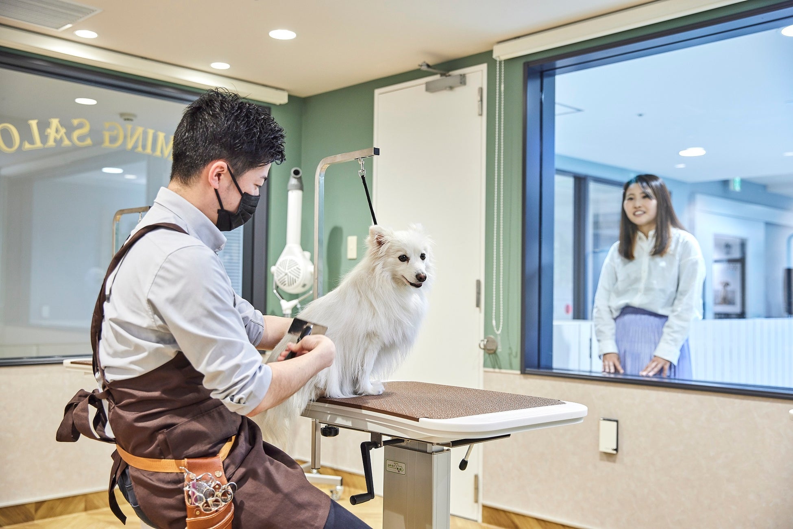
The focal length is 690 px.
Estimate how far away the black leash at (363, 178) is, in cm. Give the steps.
Endpoints: (359, 157), (374, 224)
Actual span ≈ 22.9 cm
Span in pixels = √((374 - 359)² + (224 - 157)²) = 69 px
Depth = focal length × actual span / span in pixels = 690 × 22.9 / 69 = 229.0 cm
